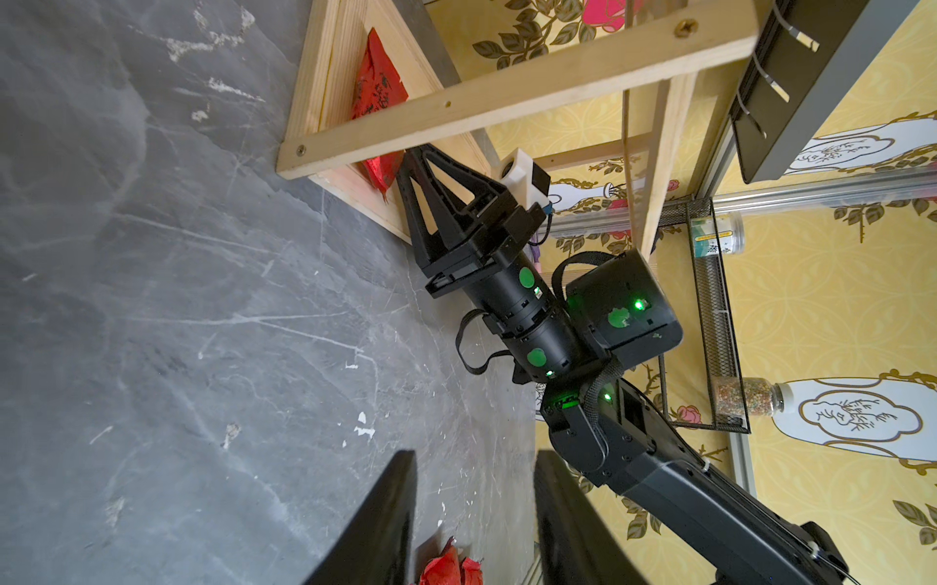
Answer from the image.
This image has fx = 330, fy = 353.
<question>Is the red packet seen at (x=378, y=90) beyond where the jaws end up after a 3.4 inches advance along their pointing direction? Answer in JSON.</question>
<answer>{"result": true}</answer>
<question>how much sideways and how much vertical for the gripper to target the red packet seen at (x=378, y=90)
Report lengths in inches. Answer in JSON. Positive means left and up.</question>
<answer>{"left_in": 2.5, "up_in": 3.8}</answer>
